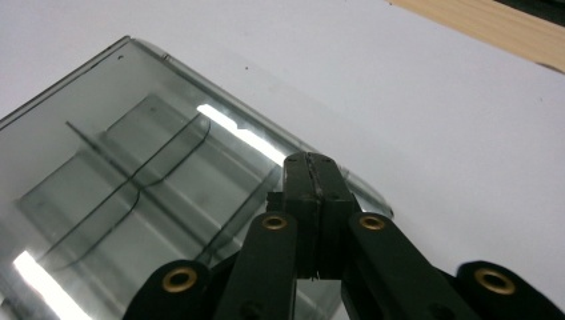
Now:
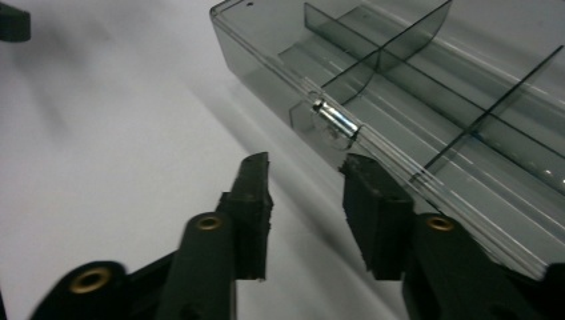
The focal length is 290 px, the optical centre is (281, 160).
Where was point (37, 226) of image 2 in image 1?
out of view
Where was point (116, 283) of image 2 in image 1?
on the gripper
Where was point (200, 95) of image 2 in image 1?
out of view
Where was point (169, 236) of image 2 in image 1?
out of view
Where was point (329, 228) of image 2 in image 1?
out of view
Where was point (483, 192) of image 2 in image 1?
out of view
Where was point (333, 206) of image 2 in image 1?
out of view
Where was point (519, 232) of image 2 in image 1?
out of view
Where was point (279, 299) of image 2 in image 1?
out of view
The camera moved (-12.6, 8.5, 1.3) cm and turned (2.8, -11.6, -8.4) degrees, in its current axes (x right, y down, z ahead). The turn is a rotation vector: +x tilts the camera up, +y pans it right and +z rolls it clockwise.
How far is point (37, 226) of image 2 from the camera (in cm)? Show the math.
In image 1: out of view, so can't triangulate
Estimated depth ≈ 14.7 cm
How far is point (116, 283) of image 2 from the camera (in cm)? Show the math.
In image 1: it moves with the camera, so can't triangulate
Estimated depth ≈ 5.7 cm
